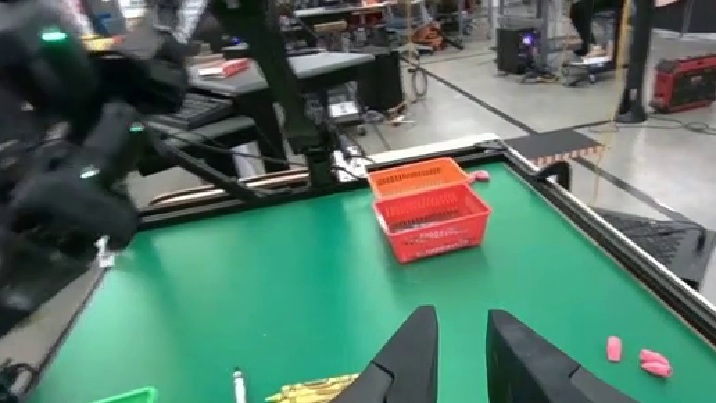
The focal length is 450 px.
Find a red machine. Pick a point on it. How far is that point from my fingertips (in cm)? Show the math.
Where the fingertips would meet: pixel (463, 328), depth ≈ 10.9 cm
Red machine: pixel (687, 75), depth ≈ 331.3 cm
Forward = object depth − fingertip depth = 331.3 − 10.9 = 320.4 cm
Right of the fingertips ≈ 197.6 cm
Down from the fingertips ≈ -132.3 cm
Straight-line distance = √(forward² + right² + down²) = √(320.4² + 197.6² + (-132.3)²) = 399.0 cm
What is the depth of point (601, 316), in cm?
51.0
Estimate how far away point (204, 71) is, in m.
1.335
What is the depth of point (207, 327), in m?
0.561
